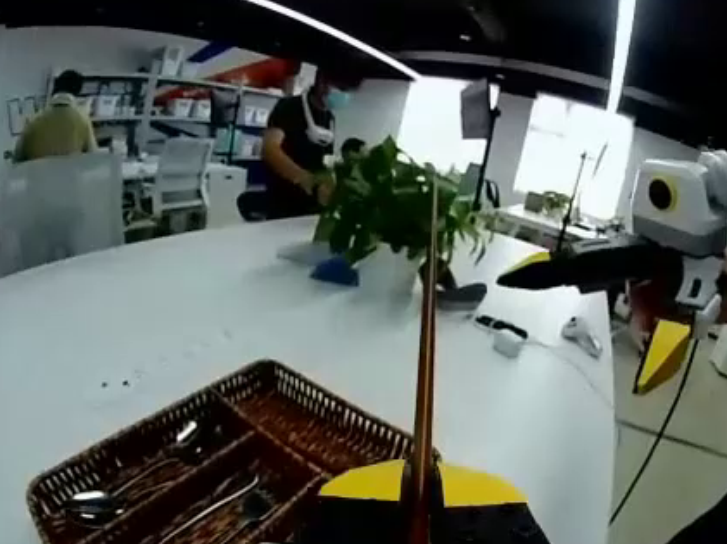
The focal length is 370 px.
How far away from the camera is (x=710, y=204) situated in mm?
161

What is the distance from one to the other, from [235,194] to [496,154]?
4.046 meters

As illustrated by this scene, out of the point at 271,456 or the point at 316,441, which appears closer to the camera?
the point at 271,456

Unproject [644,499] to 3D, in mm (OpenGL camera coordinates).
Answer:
(1137, -969, -963)

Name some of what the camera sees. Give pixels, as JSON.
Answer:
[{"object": "table", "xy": [111, 323]}]

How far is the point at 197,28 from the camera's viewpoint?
4065 mm

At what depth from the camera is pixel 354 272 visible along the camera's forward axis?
0.865 meters

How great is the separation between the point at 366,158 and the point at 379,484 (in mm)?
749

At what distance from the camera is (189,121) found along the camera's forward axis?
467.9 cm

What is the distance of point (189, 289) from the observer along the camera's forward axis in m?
0.710

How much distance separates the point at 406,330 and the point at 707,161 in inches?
22.69

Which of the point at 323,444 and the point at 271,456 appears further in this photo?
the point at 323,444

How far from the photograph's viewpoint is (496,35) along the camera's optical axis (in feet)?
11.230

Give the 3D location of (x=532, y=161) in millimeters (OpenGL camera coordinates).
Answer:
(2482, 1702, -4892)

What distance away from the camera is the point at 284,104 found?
1.514 m

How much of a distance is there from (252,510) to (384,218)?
0.547 m

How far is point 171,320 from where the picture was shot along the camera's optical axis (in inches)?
23.12

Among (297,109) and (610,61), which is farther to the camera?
(610,61)
